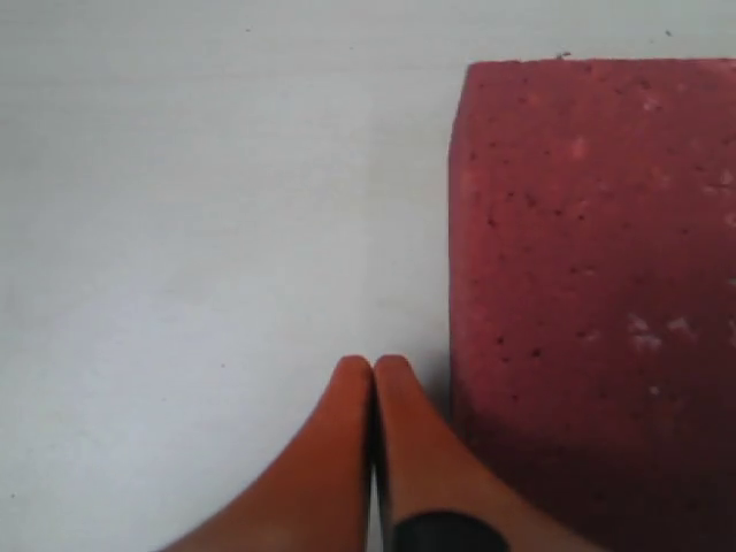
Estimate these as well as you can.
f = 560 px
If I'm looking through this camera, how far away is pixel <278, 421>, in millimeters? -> around 153 mm
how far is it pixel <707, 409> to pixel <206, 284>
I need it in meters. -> around 0.125 m
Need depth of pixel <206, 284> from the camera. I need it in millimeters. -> around 163 mm
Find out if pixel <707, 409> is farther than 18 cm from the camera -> no
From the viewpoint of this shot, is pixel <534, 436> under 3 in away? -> no
